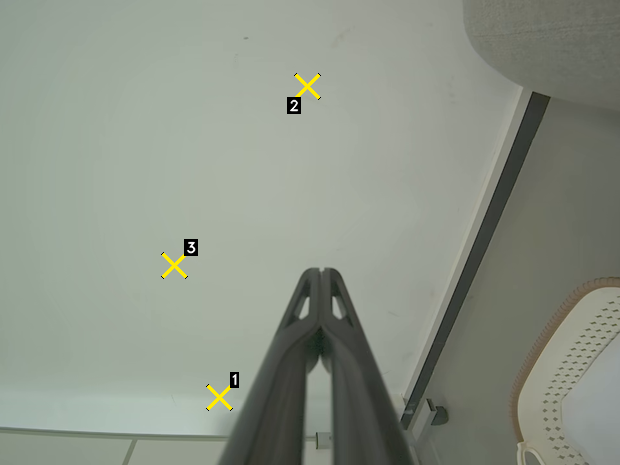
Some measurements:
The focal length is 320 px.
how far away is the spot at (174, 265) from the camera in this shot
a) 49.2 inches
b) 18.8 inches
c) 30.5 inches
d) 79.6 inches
c
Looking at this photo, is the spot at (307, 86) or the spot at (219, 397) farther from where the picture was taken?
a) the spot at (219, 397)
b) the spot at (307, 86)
a
